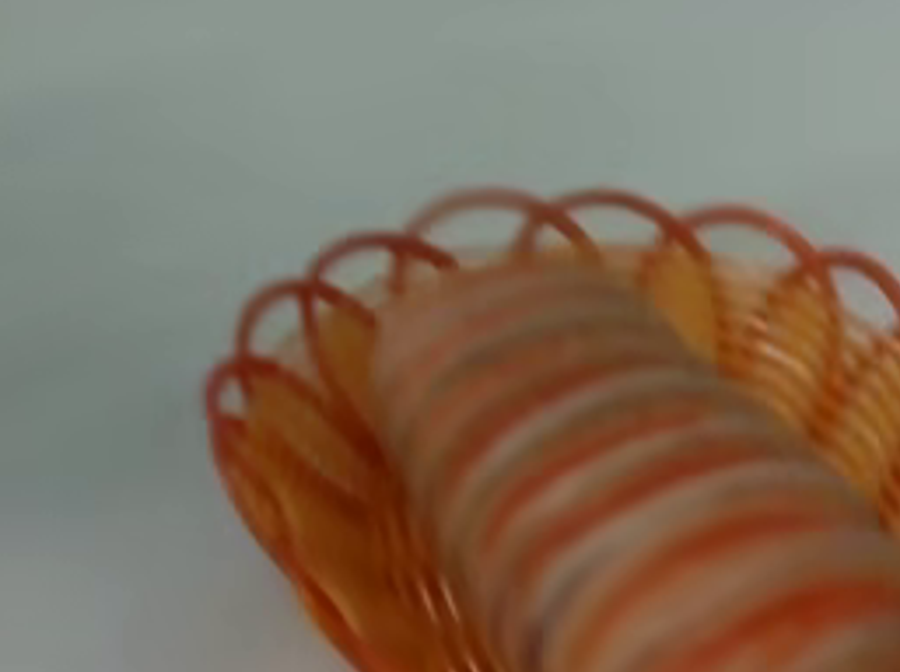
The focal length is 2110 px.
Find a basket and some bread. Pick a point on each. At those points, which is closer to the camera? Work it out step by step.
Basket: pixel (814, 327), depth ≈ 41.3 cm
Bread: pixel (663, 561), depth ≈ 31.8 cm
Compare the depths: 31.8 < 41.3
Closer: bread
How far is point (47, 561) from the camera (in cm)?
44.0
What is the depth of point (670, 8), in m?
0.659
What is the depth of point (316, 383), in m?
0.418
